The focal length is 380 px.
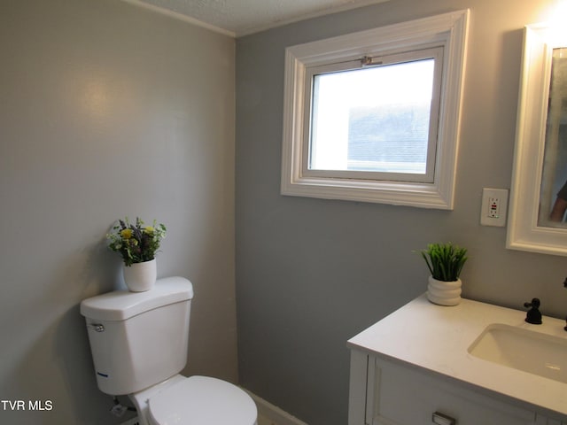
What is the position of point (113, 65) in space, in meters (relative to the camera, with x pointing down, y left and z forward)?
(-0.61, 0.70, 1.57)

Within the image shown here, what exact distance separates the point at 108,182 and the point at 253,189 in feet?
2.35

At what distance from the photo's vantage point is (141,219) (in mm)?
1725

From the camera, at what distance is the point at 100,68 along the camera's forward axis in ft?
5.04

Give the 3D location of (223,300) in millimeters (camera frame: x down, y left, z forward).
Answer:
(493, 334, 2131)

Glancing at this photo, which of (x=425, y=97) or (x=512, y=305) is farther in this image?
(x=425, y=97)

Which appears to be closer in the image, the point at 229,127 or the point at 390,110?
the point at 390,110

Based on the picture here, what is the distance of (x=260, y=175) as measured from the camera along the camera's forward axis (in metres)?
1.99

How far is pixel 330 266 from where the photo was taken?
68.5 inches

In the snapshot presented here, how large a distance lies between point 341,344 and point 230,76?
1.47 metres

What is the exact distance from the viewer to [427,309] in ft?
4.16

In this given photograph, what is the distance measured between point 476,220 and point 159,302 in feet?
4.15

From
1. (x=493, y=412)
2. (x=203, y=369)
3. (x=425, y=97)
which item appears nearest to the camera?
(x=493, y=412)

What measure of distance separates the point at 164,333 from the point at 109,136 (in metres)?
0.86

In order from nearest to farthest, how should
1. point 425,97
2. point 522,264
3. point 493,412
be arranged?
1. point 493,412
2. point 522,264
3. point 425,97

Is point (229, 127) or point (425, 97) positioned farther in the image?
point (229, 127)

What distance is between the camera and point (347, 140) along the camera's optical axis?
1751 mm

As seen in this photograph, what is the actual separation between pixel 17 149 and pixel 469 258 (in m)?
1.66

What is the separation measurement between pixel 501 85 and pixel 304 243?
102 cm

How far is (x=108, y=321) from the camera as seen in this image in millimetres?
1457

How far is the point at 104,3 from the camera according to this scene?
1.52 meters

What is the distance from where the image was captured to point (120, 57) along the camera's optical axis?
1.59 m

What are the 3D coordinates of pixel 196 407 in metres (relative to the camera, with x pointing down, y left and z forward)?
(0.72, 0.32, 1.40)
